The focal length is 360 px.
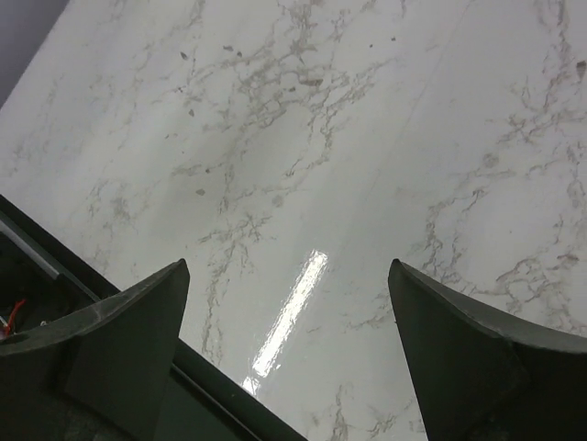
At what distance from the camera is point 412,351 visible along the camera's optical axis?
0.402ft

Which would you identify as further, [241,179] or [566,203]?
[241,179]

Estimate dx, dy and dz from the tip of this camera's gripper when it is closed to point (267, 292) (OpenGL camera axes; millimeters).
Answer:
(-21, -47, -192)

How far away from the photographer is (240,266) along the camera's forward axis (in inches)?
14.02

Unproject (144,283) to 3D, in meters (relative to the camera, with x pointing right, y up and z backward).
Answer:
(-0.049, -0.021, -0.119)

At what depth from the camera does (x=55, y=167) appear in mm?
483

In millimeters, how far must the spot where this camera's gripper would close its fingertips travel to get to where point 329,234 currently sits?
190

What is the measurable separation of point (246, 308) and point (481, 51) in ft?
1.073

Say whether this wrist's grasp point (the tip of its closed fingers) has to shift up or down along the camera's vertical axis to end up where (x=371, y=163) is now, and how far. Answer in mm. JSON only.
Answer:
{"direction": "up", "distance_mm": 76}

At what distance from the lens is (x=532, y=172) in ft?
0.956

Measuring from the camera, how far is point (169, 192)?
1.342 ft

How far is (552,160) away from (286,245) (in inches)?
9.30

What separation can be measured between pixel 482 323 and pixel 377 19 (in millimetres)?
380

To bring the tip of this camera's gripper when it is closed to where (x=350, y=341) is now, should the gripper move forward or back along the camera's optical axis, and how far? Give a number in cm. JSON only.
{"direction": "forward", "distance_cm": 15.6}

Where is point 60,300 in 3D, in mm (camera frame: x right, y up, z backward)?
(-265, -91, -405)

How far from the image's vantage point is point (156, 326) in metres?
0.115

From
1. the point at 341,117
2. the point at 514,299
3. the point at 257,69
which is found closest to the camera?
the point at 514,299

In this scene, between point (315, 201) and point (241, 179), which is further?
point (241, 179)

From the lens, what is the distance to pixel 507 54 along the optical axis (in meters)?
0.323

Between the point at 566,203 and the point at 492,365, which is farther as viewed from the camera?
the point at 566,203

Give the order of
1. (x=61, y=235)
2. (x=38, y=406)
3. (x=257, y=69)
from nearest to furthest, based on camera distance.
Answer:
1. (x=38, y=406)
2. (x=257, y=69)
3. (x=61, y=235)

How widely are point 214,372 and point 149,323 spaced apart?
25.8 centimetres

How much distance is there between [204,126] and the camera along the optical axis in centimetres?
41.6

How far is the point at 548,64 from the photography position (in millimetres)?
309

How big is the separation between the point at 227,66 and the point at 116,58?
19.0cm

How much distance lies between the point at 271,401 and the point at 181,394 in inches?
3.66

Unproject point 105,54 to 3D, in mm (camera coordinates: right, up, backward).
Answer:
(-268, 239, -510)
